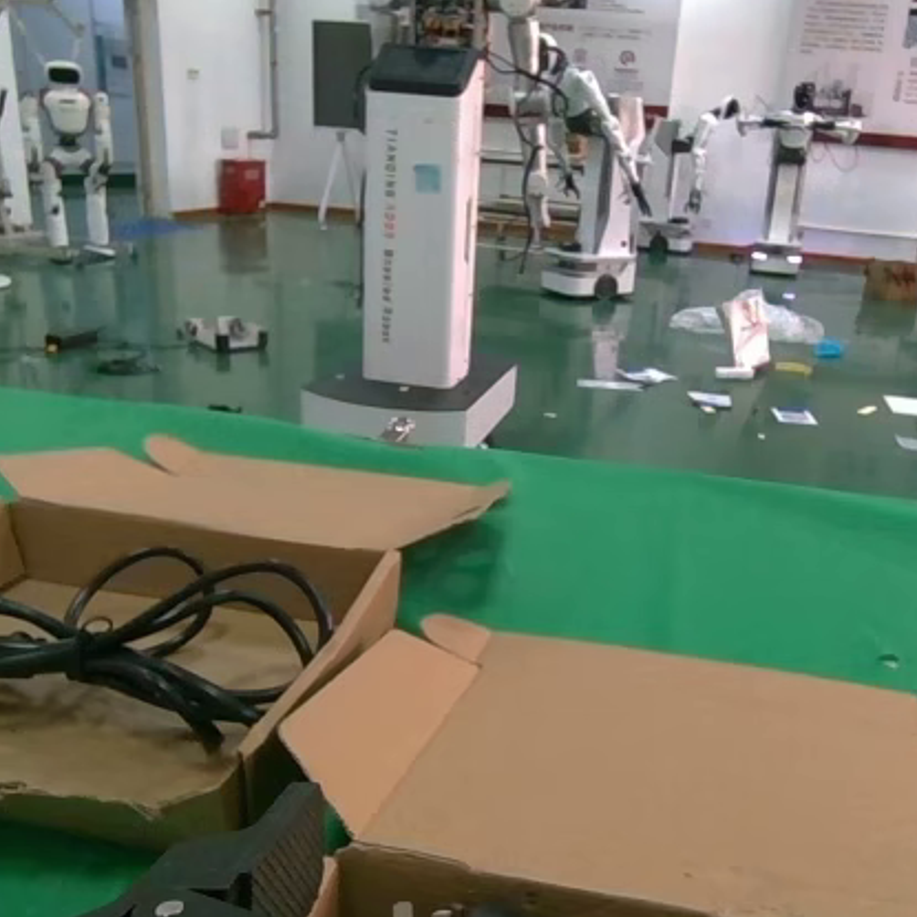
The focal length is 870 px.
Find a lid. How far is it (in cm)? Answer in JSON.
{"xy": [264, 498], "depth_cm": 60.4}
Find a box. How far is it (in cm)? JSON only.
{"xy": [58, 752], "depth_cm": 38.8}
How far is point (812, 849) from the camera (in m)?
0.321
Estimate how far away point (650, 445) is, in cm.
309.6
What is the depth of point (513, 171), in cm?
584.8
